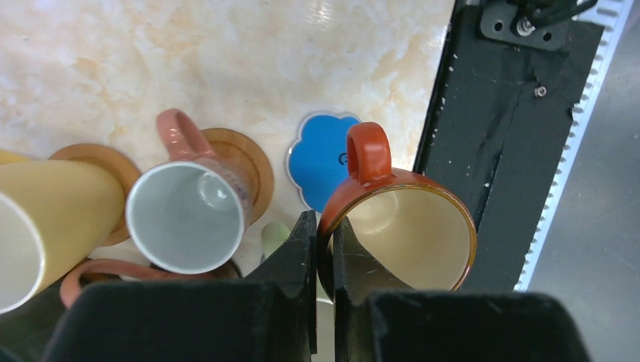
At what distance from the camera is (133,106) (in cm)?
26.4

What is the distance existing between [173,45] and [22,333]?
228 millimetres

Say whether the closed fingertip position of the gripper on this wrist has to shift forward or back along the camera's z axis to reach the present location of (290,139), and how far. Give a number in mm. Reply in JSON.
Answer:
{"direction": "forward", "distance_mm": 125}

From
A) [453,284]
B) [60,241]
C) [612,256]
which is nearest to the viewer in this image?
[453,284]

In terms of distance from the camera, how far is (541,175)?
0.929ft

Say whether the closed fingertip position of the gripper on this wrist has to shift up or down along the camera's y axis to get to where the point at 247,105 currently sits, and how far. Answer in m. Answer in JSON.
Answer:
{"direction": "up", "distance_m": 0.082}

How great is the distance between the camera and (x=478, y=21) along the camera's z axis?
0.836 feet

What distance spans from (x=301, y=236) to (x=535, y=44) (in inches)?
10.14

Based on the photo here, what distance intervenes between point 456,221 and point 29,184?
237mm

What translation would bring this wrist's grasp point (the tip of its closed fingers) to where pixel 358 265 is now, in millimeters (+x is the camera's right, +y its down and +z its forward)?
(9, 3, -62)

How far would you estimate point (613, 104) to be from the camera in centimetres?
27.4

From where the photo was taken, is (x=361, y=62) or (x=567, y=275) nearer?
(x=361, y=62)

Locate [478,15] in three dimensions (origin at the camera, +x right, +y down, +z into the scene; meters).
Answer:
(0.121, -0.130, 0.254)

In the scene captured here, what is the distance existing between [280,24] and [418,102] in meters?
0.13

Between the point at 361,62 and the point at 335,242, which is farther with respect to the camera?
the point at 361,62

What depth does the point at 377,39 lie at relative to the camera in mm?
259

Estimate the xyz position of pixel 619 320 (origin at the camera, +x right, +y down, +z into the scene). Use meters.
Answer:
(0.294, 0.139, 0.324)

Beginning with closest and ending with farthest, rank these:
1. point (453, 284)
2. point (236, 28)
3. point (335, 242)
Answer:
1. point (335, 242)
2. point (453, 284)
3. point (236, 28)

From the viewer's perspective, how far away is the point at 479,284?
305mm

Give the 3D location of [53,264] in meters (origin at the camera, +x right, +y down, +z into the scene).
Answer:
(-0.157, 0.048, 0.187)

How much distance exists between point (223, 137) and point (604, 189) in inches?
13.37

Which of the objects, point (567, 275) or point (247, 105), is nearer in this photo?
point (247, 105)

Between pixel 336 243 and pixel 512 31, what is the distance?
0.807ft

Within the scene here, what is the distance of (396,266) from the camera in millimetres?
159

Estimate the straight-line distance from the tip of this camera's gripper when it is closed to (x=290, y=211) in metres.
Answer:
0.14

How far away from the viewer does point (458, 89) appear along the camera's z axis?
269 millimetres

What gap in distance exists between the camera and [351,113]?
27.1 centimetres
